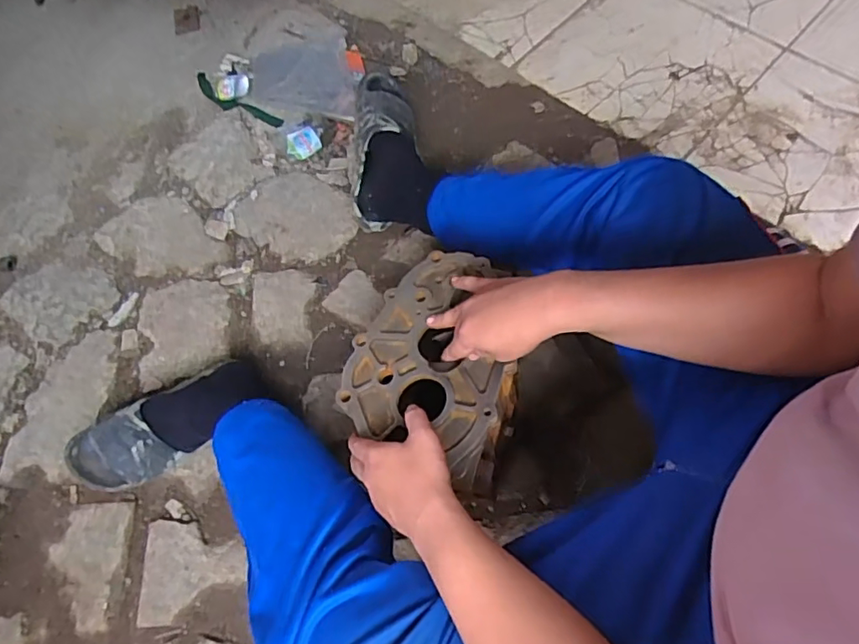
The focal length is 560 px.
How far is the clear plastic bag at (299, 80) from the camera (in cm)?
117.1
